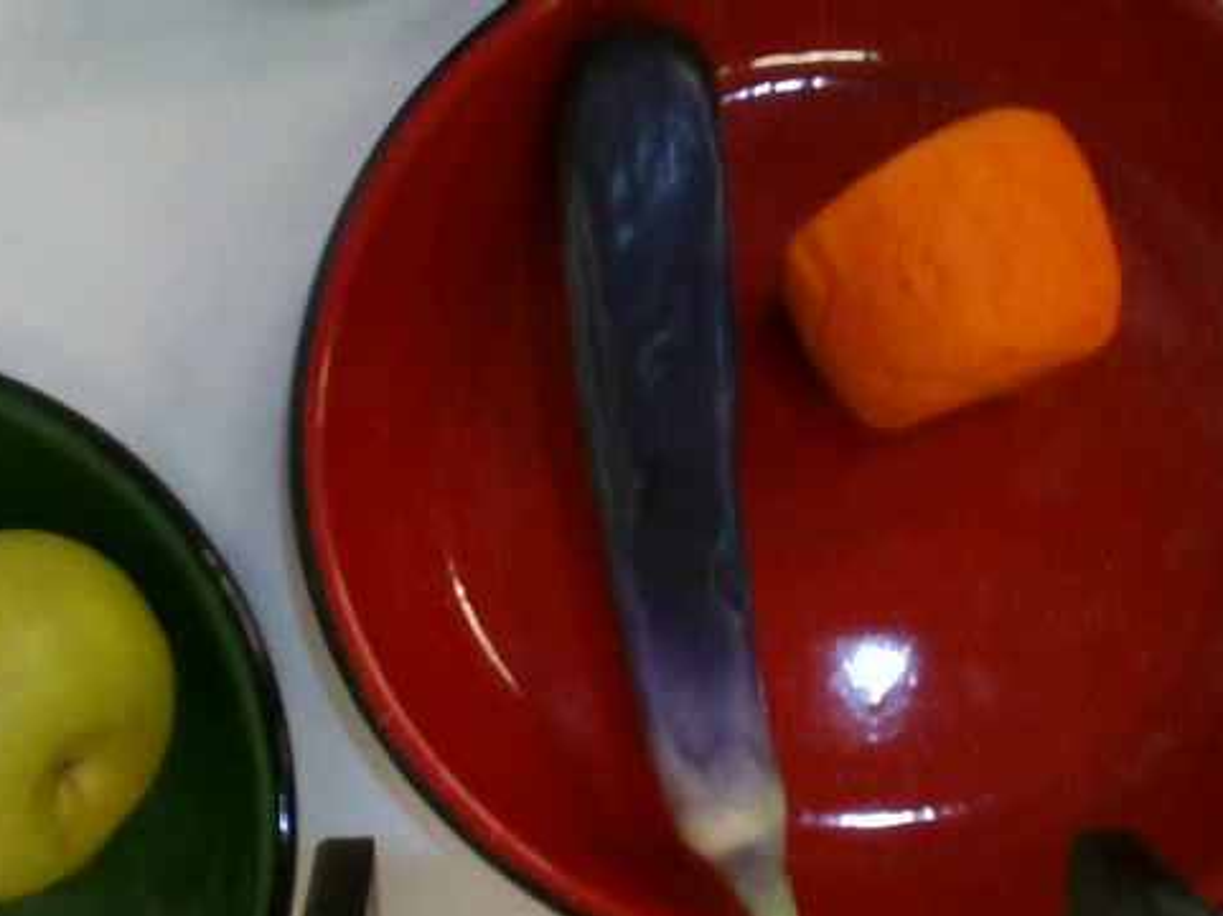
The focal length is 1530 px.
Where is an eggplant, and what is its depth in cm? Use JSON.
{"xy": [642, 153], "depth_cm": 32.8}
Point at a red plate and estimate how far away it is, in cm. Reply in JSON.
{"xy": [1003, 586], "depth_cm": 35.0}
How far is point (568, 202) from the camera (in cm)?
33.7
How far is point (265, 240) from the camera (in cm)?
38.4
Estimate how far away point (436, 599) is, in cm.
35.4
